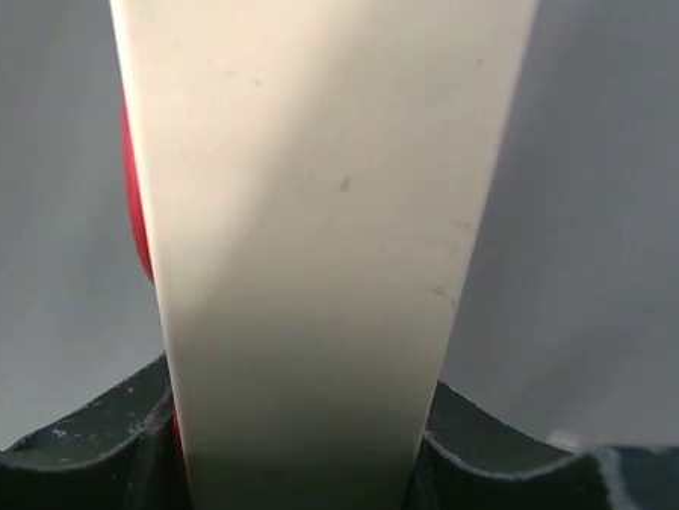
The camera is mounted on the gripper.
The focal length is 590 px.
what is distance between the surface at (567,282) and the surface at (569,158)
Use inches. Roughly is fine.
~2 inches
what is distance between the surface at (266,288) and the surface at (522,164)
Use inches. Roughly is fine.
~7 inches
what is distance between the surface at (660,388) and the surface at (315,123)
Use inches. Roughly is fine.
~8 inches
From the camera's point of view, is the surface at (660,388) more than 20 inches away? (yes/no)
no
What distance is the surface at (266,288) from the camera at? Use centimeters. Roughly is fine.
~7 centimeters
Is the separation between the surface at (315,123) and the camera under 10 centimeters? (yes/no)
yes
